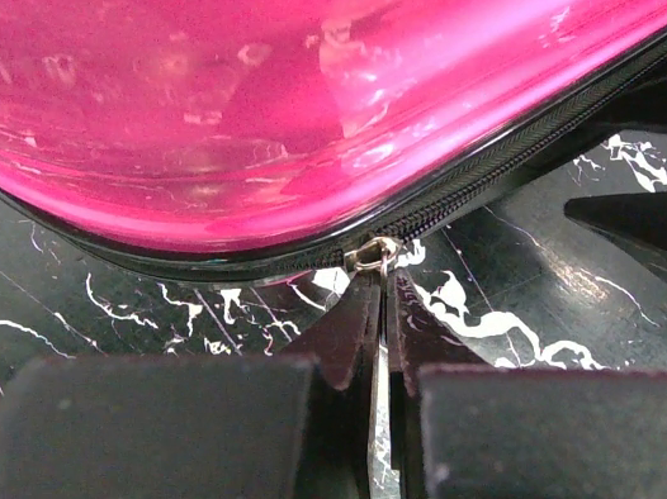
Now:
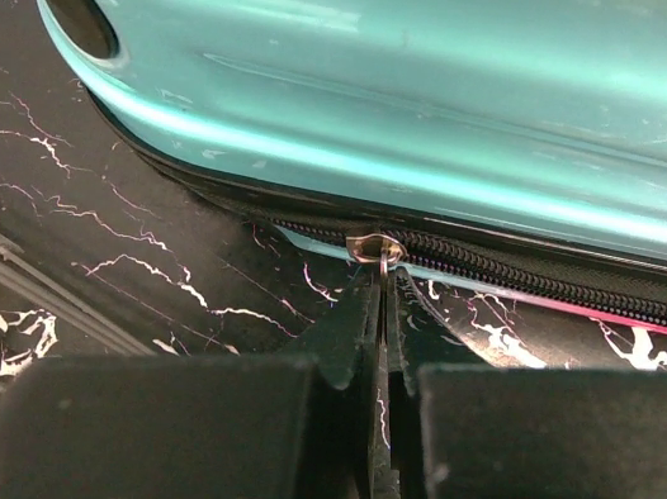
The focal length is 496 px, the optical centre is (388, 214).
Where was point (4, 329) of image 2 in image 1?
out of view
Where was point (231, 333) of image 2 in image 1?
out of view
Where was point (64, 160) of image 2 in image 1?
out of view
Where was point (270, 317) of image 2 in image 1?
[38, 331]
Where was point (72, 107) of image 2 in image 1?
out of view
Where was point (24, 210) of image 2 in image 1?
out of view
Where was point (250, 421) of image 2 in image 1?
on the gripper
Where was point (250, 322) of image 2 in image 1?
[12, 336]
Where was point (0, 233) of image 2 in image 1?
out of view
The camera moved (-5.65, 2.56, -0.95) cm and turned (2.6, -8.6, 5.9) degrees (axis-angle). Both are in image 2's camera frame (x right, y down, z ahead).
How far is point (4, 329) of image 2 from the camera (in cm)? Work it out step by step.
In image 1: out of view, so can't triangulate
Estimated depth ≈ 24.1 cm
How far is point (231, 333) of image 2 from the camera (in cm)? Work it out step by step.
In image 1: out of view, so can't triangulate
Estimated depth ≈ 24.2 cm
